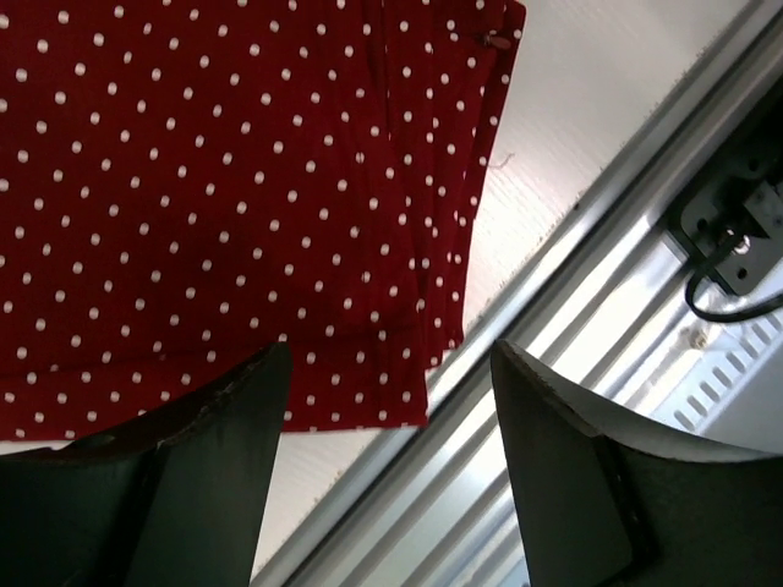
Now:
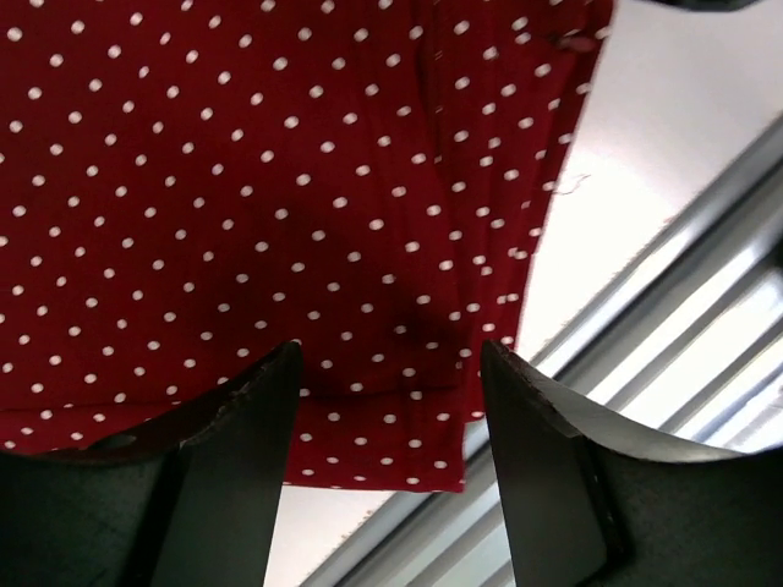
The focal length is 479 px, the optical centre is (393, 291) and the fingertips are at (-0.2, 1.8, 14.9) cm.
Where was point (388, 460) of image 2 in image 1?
[360, 396]
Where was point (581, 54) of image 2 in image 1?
[501, 50]
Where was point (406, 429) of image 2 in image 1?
[375, 366]
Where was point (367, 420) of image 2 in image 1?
[340, 358]
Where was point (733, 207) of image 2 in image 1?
[630, 185]
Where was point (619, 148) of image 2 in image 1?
[537, 131]
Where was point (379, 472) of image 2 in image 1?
[353, 410]
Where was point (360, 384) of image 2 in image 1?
[332, 327]
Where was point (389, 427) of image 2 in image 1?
[360, 365]
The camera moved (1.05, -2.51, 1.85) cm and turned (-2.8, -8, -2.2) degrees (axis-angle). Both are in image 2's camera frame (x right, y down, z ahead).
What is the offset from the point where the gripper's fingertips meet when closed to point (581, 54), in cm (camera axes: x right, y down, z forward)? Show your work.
In image 1: (501, 50)
Lens distortion: small
Without the rotation = (501, 50) rotated by (2.8, 8, 2.2) degrees = (589, 14)
Disparity in y = 14 - 54 = -40 px
Pixels from centre = 14 - 291 = -277 px
Depth = (focal length * move down - pixels from centre * move ahead) / disparity = (479 * (-2.51) - (-277) * 1.85) / (-40) = (-1202.29 - (-512.45)) / (-40) = -689.84 / (-40) = 17.2 cm
Right of the camera = (x - centre x) * depth / focal length = (581 - 393) * 17.2 / 479 = 6.8 cm
Down from the camera = (y - centre y) * depth / focal length = (54 - 291) * 17.2 / 479 = -8.5 cm
Offset = (right, down, depth) - fingertips = (6.8, -8.5, 17.2) - (-0.2, 1.8, 14.9) = (7.0, -10.3, 2.3) cm
Between the fingers? no
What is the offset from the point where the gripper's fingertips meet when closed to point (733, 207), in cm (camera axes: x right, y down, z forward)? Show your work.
In image 1: (630, 185)
Lens distortion: small
Without the rotation = (630, 185) rotated by (2.8, 8, 2.2) degrees = (729, 161)
Disparity in y = 161 - 207 = -46 px
Pixels from centre = 161 - 291 = -130 px
Depth = (focal length * move down - pixels from centre * move ahead) / disparity = (479 * (-2.51) - (-130) * 1.85) / (-46) = (-1202.29 - (-240.5)) / (-46) = -961.79 / (-46) = 20.9 cm
Right of the camera ≈ 15.1 cm
Down from the camera ≈ -3.7 cm
Offset = (right, down, depth) - fingertips = (15.1, -3.7, 20.9) - (-0.2, 1.8, 14.9) = (15.3, -5.5, 6.0) cm
Between the fingers? no
